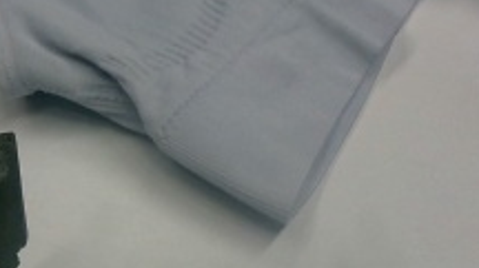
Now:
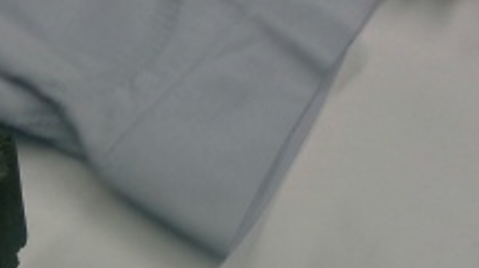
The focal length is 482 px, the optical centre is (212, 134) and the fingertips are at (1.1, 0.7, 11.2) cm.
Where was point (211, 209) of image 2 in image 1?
[268, 179]
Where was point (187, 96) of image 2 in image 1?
[240, 75]
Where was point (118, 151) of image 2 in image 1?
[175, 123]
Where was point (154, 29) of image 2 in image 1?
[205, 13]
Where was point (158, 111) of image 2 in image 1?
[213, 88]
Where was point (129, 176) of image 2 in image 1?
[187, 147]
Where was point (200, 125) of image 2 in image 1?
[254, 102]
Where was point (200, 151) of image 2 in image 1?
[255, 126]
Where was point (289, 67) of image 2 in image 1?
[337, 51]
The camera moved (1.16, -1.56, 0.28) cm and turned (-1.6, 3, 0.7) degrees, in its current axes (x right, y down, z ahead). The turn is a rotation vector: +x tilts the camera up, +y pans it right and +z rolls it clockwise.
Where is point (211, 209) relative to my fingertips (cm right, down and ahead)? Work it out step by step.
Match in image 1: (268, 179)
Lens distortion: small
With the camera's turn undone = (268, 179) rotated by (1.6, -3, -0.7) degrees = (243, 165)
Disparity in y = 165 - 209 = -44 px
Pixels from centre = 165 - 134 = 31 px
Depth = (focal length * move down - pixels from centre * move ahead) / disparity = (482 * (-1.56) - 31 * 0.28) / (-44) = (-751.92 - 8.68) / (-44) = -760.6 / (-44) = 17.3 cm
Right of the camera = (x - centre x) * depth / focal length = (211 - 212) * 17.3 / 482 = 0.0 cm
Down from the camera = (y - centre y) * depth / focal length = (209 - 134) * 17.3 / 482 = 2.7 cm
From the fingertips = (right, down, depth) - fingertips = (0.0, 2.7, 17.3) - (1.1, 0.7, 11.2) = (-1.1, 2.0, 6.1) cm
Would the fingertips close on that exact spot? no
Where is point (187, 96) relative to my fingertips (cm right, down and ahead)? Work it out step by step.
Match in image 1: (240, 75)
Lens distortion: small
With the camera's turn undone = (240, 75) rotated by (1.6, -3, -0.7) degrees = (214, 61)
Disparity in y = 61 - 96 = -35 px
Pixels from centre = 61 - 134 = -73 px
Depth = (focal length * move down - pixels from centre * move ahead) / disparity = (482 * (-1.56) - (-73) * 0.28) / (-35) = (-751.92 - (-20.44)) / (-35) = -731.48 / (-35) = 20.9 cm
Right of the camera = (x - centre x) * depth / focal length = (187 - 212) * 20.9 / 482 = -1.1 cm
Down from the camera = (y - centre y) * depth / focal length = (96 - 134) * 20.9 / 482 = -1.6 cm
From the fingertips = (right, down, depth) - fingertips = (-1.1, -1.6, 20.9) - (1.1, 0.7, 11.2) = (-2.2, -2.3, 9.7) cm
Would the fingertips close on that exact spot? no
